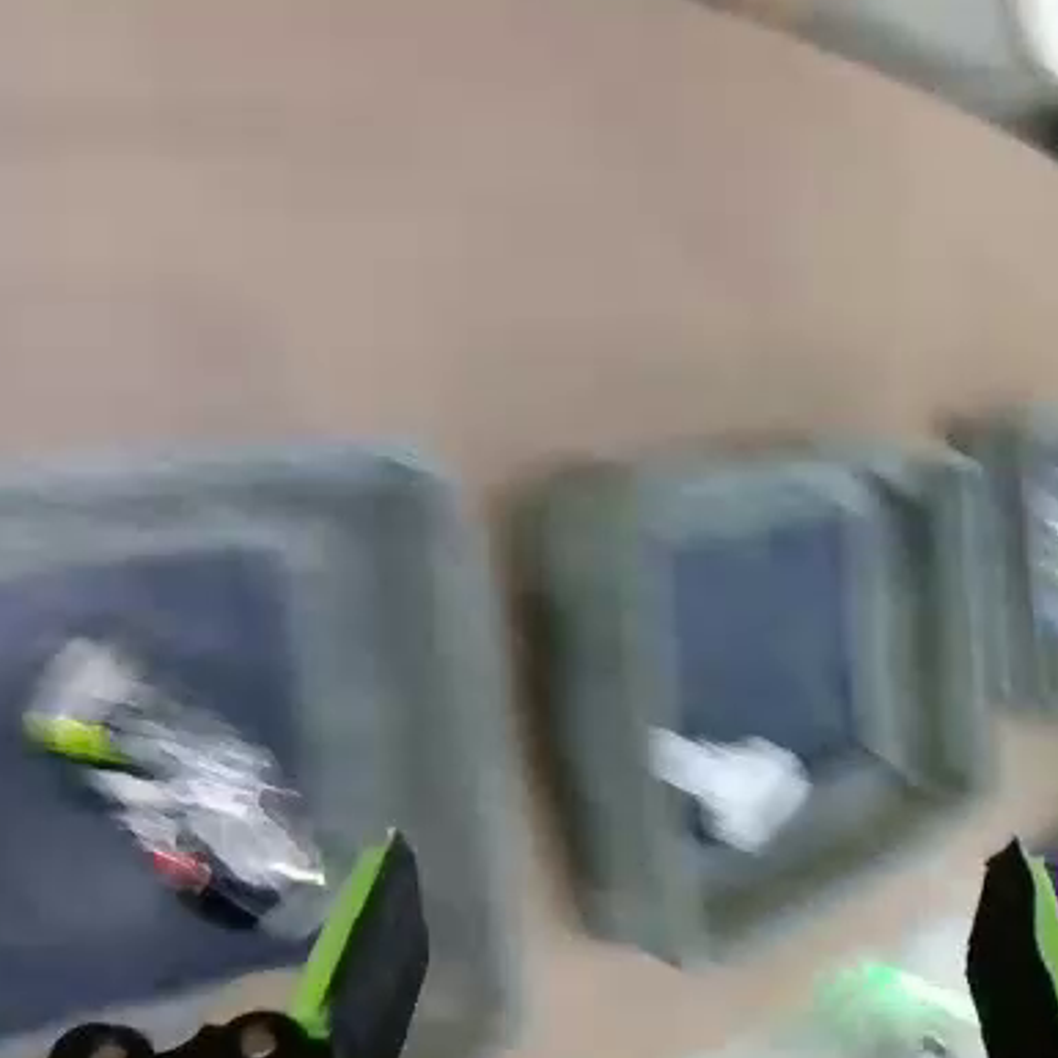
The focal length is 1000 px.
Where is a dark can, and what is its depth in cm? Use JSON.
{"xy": [174, 779], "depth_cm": 34.9}
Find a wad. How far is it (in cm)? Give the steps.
Pixel: (726, 779)
Edge pixels: (722, 842), (731, 743)
Apparent size = √((731 − 722)² + (842 − 743)²) = 99 px
Real size ≈ 6.1 cm
Depth = focal length × real size ÷ apparent size = 1000 × 6.1 ÷ 99 = 61.6 cm
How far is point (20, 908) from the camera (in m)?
0.307
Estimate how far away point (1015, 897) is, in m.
0.128
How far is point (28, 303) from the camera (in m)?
0.316
